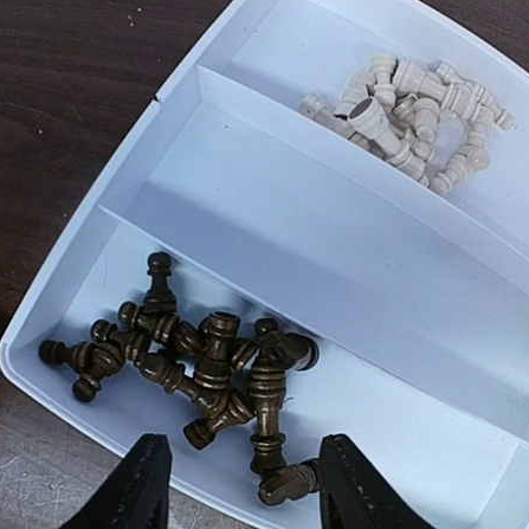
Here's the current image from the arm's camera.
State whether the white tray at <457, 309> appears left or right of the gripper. Right!
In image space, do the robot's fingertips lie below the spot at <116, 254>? Yes.
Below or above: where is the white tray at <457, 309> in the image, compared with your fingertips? In the image, the white tray at <457, 309> is above the fingertips.
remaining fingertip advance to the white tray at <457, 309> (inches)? 4 in along the approach axis.
